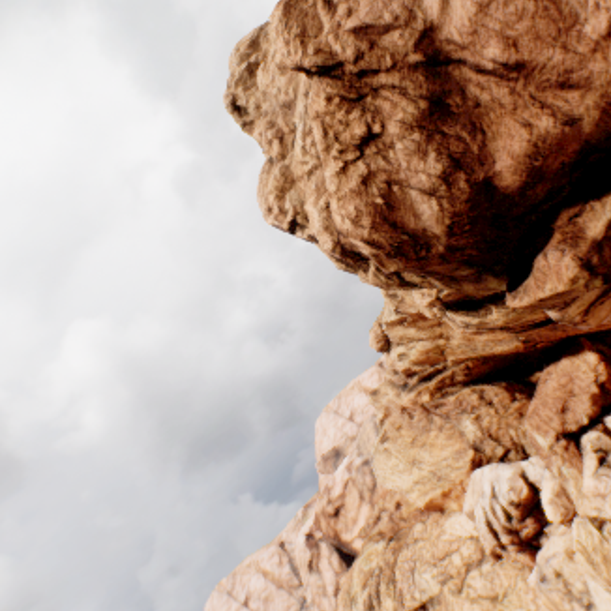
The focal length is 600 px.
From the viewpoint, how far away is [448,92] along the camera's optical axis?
60.3ft

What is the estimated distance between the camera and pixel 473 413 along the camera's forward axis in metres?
64.3

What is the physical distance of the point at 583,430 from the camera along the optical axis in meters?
51.2

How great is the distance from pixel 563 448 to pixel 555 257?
36198mm

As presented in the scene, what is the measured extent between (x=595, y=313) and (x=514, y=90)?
11.4 metres

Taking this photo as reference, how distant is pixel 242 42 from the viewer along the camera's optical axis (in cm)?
3422

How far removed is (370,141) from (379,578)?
6791cm

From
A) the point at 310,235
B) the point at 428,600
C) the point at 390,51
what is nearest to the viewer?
the point at 390,51

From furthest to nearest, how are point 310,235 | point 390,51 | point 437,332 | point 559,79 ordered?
point 437,332
point 310,235
point 390,51
point 559,79

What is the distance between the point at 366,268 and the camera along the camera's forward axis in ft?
91.1

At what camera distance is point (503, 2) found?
52.3 ft

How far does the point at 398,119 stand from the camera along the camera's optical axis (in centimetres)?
1922

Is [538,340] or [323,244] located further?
[538,340]

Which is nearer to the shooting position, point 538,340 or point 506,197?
point 506,197

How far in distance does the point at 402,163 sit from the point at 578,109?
18.3 ft

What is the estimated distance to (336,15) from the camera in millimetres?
19284

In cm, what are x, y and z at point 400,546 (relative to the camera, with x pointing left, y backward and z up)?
(-1184, -7758, -2877)

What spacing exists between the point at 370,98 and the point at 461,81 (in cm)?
322

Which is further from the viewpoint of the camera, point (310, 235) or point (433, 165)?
point (310, 235)

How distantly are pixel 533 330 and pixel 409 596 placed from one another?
38.2 m

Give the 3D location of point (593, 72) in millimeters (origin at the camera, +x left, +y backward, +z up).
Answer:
(-7922, -15734, 6433)

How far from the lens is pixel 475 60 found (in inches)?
684

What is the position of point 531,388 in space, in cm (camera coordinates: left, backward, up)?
(-2301, -6206, -796)
